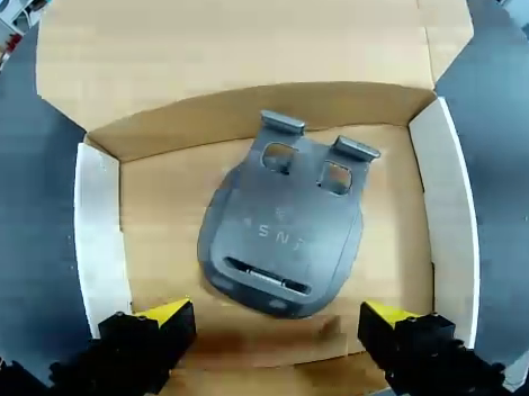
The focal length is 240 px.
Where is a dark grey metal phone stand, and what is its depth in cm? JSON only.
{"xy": [283, 237], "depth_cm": 10.2}
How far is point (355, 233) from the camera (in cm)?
10.7
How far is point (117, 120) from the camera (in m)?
0.091
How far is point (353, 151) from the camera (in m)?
0.098
